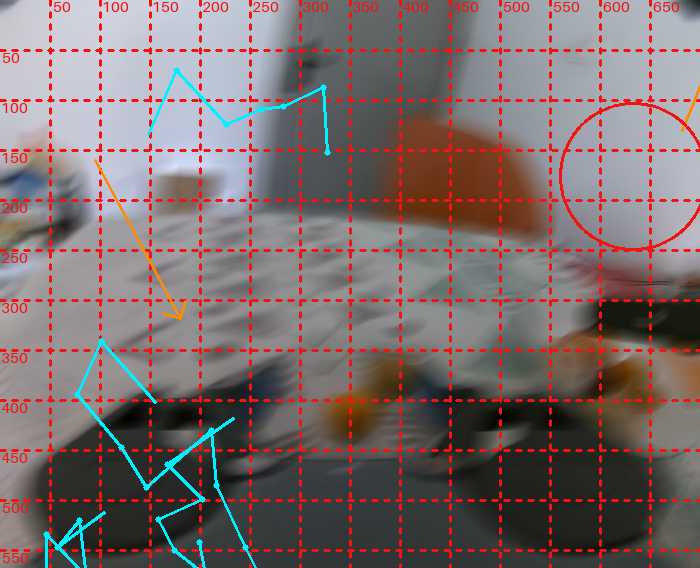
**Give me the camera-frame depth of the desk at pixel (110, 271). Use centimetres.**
22.9 centimeters

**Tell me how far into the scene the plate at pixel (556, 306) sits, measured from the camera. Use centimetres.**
26.0 centimeters

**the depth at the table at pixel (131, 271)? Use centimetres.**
23.4 centimeters

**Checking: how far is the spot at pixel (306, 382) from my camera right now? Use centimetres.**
17.9 centimeters

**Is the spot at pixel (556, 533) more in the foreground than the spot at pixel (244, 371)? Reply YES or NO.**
YES

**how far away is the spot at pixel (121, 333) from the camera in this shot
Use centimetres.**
17.7 centimeters

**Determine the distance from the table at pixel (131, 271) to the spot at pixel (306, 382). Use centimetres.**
18.4 centimeters

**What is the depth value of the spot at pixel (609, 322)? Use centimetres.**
13.6 centimeters

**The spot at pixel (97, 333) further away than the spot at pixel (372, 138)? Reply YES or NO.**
NO

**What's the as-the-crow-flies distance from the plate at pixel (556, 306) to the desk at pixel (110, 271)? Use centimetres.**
40.5 centimeters

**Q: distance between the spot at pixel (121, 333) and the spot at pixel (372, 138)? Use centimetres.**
154.0 centimeters

